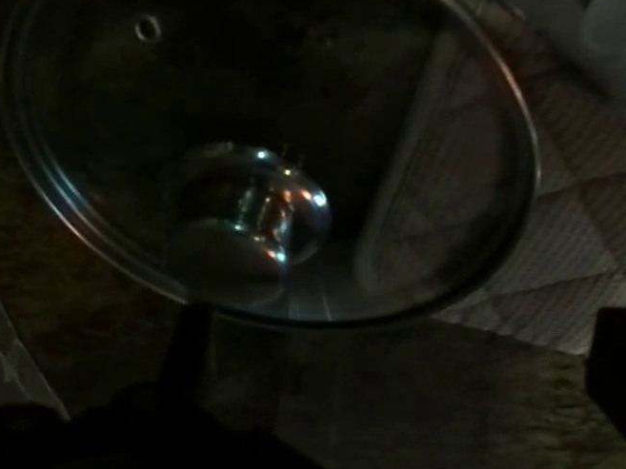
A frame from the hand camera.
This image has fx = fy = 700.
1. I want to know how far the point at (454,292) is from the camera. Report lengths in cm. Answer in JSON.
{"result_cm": 28.7}
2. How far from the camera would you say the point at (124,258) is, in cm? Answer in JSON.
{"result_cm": 30.9}
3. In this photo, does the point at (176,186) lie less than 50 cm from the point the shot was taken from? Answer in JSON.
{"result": true}
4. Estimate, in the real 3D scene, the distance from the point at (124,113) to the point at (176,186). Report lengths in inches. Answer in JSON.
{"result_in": 1.5}
